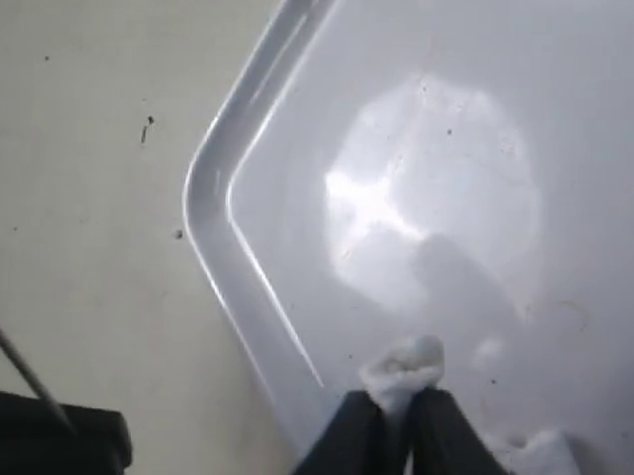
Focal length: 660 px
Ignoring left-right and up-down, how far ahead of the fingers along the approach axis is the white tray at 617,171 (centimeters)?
5.4 centimeters.
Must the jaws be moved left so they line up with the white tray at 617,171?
No.
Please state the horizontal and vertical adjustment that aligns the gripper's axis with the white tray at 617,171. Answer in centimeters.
Right by 5.3 centimeters; up by 3.7 centimeters.
